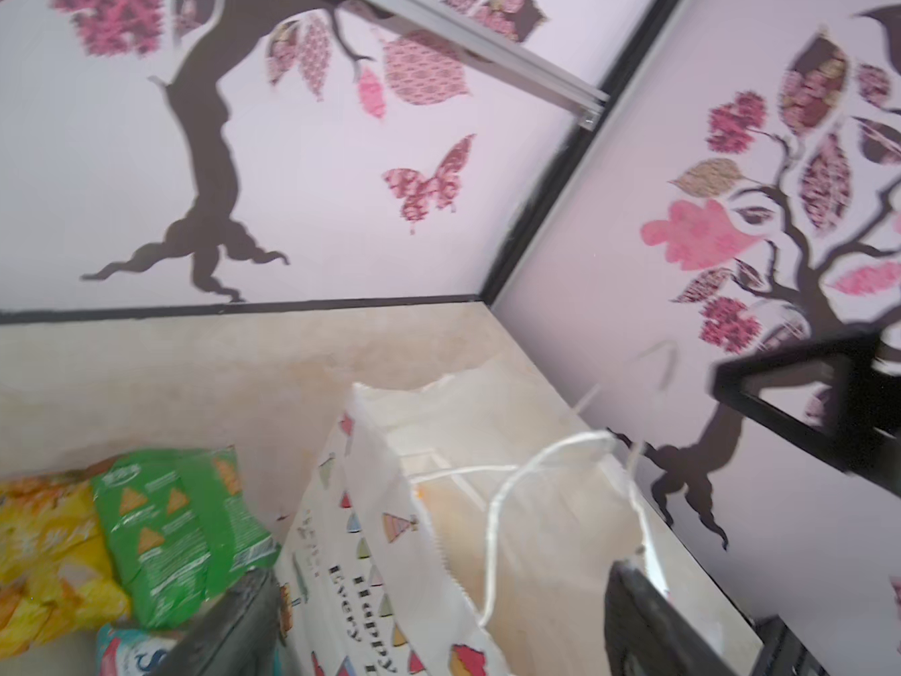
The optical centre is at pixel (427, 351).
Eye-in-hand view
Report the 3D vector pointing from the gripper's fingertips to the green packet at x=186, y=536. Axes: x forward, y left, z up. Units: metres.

(0.277, 0.207, -0.103)

